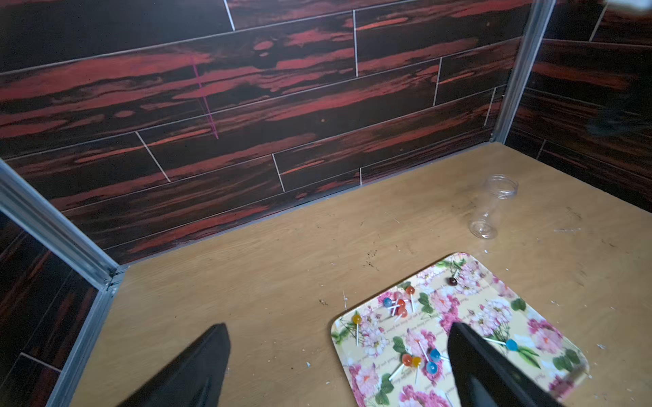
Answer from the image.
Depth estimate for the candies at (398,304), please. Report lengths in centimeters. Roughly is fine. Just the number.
39

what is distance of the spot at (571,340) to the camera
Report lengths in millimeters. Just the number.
328

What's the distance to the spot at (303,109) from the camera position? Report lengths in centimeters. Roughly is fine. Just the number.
50

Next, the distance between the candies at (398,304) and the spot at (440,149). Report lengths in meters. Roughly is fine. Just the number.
0.52

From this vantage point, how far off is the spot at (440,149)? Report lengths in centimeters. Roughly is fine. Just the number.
72

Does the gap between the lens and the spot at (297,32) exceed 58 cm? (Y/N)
N

